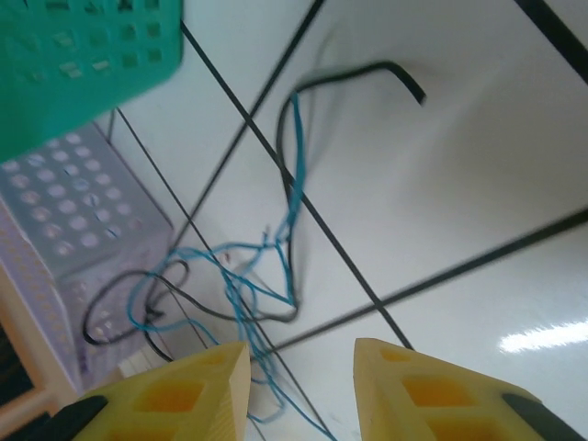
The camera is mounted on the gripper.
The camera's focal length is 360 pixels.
How much lateral travel brings the tool tip in line with the lavender basket seen at (74, 211)? Roughly is fine. 6 in to the left.
To get the tool pointing straight at the green basket seen at (84, 64), which way do I go and by how much? Roughly is fine. 3 in to the left; 3 in up.
If the hand keeps moving straight where it points, how far until the fingertips are level with the lavender basket seen at (74, 211)? Roughly is fine. 6 in.
